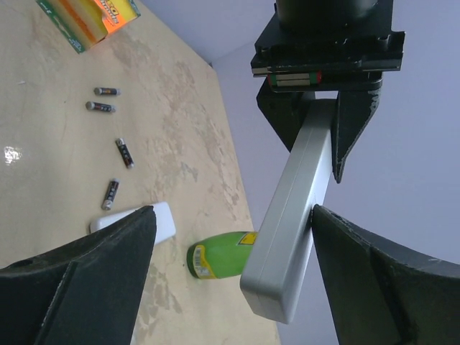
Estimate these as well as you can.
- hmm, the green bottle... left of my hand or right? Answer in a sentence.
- The lateral correction needed for the green bottle is to the left.
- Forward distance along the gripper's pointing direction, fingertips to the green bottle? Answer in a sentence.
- Projected onto the approach axis, the distance from the fingertips to the green bottle comes to 9.7 cm.
